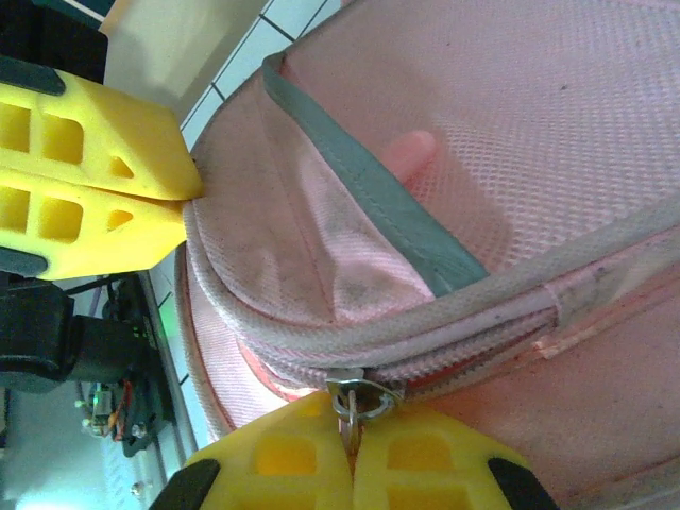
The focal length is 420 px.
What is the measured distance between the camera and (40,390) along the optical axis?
1.183ft

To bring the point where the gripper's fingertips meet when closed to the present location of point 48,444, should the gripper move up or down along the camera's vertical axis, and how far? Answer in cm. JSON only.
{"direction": "down", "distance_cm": 19.3}

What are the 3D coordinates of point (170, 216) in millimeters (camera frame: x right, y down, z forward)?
(-44, -11, 109)

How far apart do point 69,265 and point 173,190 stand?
0.034m

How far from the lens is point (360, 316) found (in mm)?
78

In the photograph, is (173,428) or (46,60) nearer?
(46,60)

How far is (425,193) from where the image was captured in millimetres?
93

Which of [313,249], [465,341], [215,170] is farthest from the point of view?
[215,170]

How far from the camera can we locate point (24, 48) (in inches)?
5.42

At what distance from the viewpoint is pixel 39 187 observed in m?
0.102

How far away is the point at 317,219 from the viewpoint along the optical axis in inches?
4.04

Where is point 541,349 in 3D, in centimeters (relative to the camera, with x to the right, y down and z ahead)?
(3.8, 1.7, 8.0)

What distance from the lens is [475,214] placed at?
3.26 inches

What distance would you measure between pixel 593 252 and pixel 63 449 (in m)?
0.596

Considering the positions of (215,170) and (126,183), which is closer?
(126,183)

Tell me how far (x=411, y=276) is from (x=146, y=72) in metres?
0.603

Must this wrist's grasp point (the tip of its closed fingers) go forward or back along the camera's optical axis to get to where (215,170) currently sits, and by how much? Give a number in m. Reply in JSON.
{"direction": "forward", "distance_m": 0.034}

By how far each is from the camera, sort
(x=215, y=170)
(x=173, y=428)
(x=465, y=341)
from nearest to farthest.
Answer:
(x=465, y=341) < (x=215, y=170) < (x=173, y=428)

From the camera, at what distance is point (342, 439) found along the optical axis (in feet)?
0.227

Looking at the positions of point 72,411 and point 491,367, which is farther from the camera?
point 72,411

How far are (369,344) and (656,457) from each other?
61 mm

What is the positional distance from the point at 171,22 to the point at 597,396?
2.028ft

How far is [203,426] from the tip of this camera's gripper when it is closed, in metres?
0.297

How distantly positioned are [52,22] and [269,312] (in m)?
0.136

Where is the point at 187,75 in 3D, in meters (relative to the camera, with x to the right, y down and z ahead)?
(-0.211, -0.254, 0.578)

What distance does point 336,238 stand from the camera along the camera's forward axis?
0.313 feet

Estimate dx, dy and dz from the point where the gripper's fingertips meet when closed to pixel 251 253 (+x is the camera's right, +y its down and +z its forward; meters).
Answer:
(-0.023, -0.036, 0.005)
